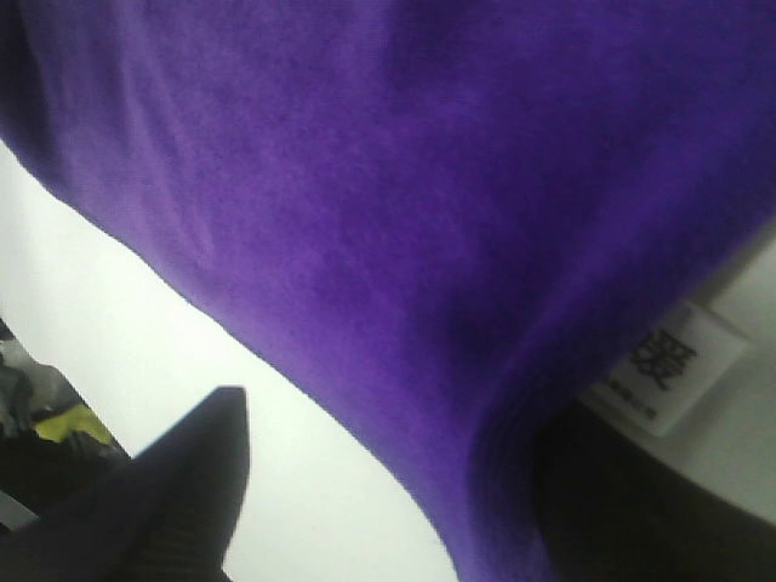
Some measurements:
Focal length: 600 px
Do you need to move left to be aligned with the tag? no
